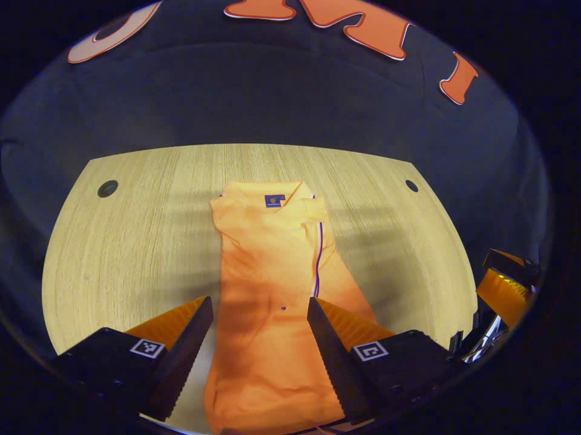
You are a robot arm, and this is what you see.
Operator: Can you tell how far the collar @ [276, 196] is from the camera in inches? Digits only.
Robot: 14.8
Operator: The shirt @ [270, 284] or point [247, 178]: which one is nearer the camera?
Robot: shirt @ [270, 284]
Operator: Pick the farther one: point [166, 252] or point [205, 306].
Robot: point [166, 252]
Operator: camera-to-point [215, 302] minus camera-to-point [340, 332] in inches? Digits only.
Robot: 5.6
